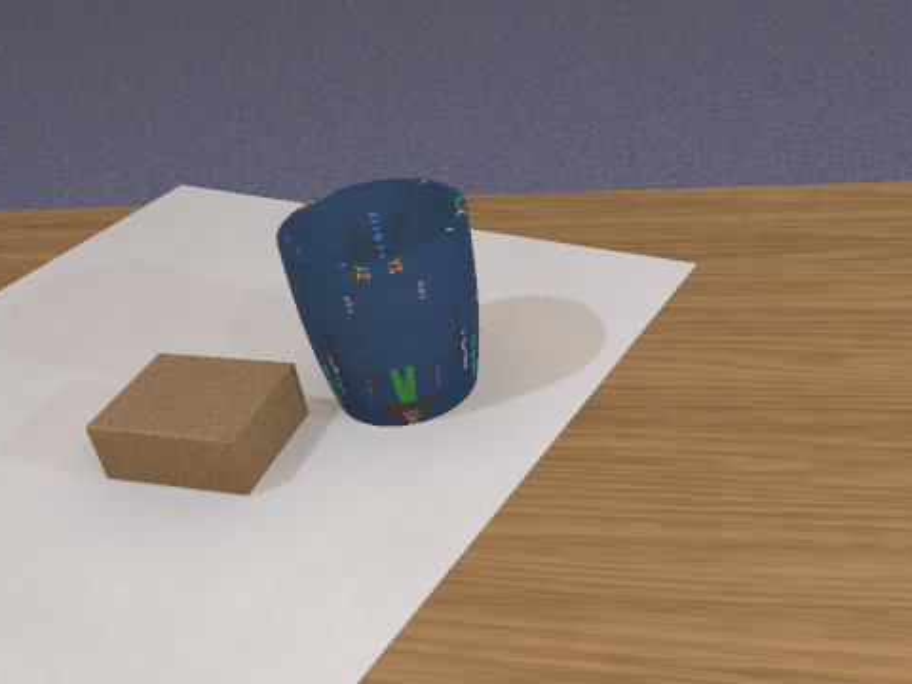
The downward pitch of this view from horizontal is 32 deg.
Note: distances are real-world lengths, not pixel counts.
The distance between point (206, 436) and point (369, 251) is 10 centimetres.
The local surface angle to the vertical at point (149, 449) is 0 deg.
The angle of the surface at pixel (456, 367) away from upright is 9 deg.
